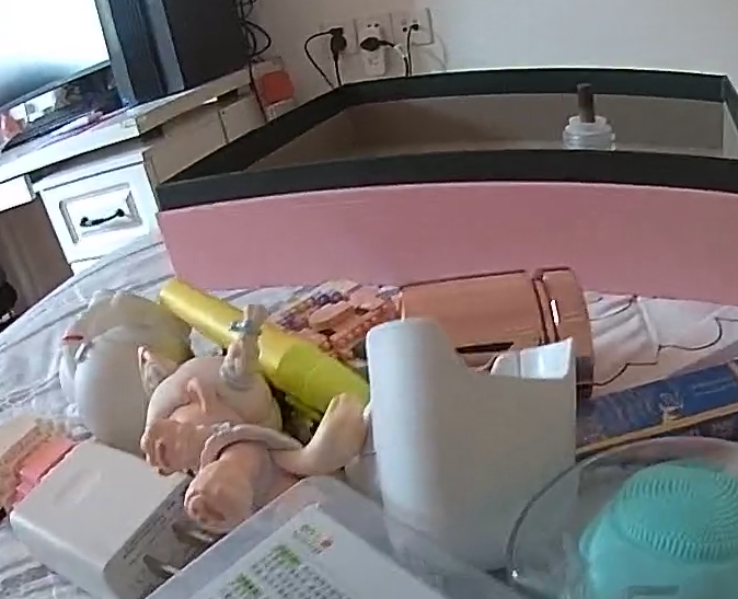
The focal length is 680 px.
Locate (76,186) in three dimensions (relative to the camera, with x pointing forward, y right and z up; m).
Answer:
(1.231, -0.565, 0.250)

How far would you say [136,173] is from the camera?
1174 millimetres

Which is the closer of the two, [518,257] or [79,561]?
[79,561]

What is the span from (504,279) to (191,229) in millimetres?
189

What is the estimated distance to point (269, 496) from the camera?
0.15 m

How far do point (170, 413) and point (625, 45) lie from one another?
138.6cm

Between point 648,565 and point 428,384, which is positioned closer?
point 648,565

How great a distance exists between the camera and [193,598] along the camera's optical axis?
118mm

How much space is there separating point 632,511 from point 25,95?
76.05 inches

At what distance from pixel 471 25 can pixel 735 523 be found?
144.1 cm

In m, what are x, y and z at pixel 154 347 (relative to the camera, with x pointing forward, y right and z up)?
(0.215, -0.070, -0.013)

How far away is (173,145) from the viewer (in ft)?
4.03

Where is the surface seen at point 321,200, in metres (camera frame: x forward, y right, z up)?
(0.299, -0.021, 0.044)

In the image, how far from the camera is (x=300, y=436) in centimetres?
18.9

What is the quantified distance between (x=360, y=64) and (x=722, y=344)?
55.37 inches

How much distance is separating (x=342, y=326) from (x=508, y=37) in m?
1.32

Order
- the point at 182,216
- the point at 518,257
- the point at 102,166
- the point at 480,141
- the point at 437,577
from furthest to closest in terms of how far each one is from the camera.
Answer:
the point at 102,166
the point at 480,141
the point at 182,216
the point at 518,257
the point at 437,577

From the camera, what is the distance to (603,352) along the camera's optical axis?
22.6 centimetres

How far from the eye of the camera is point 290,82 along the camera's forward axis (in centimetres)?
150.6

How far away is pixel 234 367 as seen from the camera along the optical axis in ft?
0.61

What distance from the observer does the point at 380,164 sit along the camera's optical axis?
28.3cm

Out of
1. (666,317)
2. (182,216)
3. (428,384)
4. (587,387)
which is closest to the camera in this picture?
(428,384)

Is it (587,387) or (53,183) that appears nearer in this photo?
(587,387)
